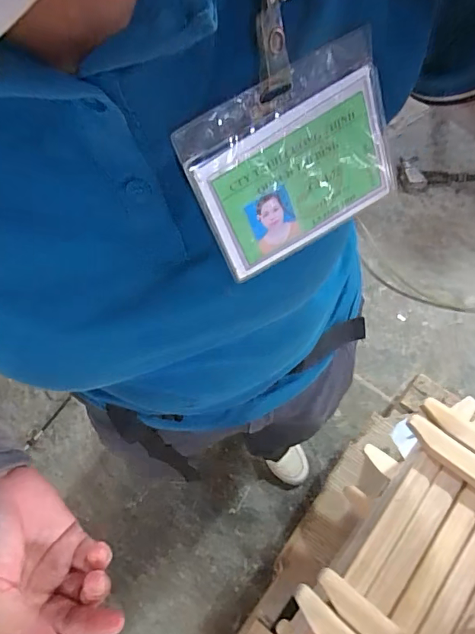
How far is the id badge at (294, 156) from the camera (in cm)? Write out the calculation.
Endpoints: (200, 206), (381, 104)
Physical span ≈ 9.8 cm
Span in pixels = √((381 − 200)² + (206 − 104)²) = 208 px
Focal length ≈ 470 px
Distance from the camera = focal length × physical span / span in pixels = 470 × 9.8 / 208 = 22.1 cm
